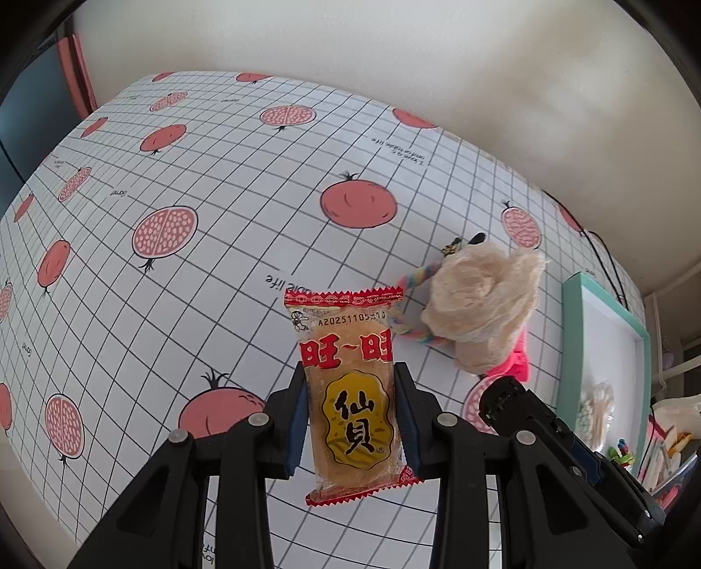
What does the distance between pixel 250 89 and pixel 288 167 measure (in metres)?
0.232

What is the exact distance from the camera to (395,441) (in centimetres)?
9.9

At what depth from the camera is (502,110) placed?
29.4 centimetres

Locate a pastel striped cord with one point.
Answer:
[416, 279]

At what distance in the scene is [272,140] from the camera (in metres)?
0.257

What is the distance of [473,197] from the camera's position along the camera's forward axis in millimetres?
268

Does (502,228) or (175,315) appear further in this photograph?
(502,228)

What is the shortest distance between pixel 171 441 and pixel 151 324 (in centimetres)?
14.6

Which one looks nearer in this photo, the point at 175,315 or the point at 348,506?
the point at 348,506

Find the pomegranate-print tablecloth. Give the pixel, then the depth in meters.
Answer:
[197, 271], 0.188 meters

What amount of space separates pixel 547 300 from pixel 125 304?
40.4 centimetres

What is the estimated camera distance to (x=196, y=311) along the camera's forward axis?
0.580 feet

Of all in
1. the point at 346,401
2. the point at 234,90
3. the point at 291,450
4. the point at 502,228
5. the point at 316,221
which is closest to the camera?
the point at 291,450

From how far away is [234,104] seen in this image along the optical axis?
0.284m

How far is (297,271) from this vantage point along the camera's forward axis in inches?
7.91

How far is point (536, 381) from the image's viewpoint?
0.644ft

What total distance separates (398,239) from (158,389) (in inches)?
8.94

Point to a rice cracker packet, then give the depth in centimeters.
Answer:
(351, 394), 10.2 centimeters

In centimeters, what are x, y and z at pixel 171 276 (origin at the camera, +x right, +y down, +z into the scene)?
(-14.4, -2.0, 18.3)

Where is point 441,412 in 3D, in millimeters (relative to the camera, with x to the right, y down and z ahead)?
(30, 37, 80)
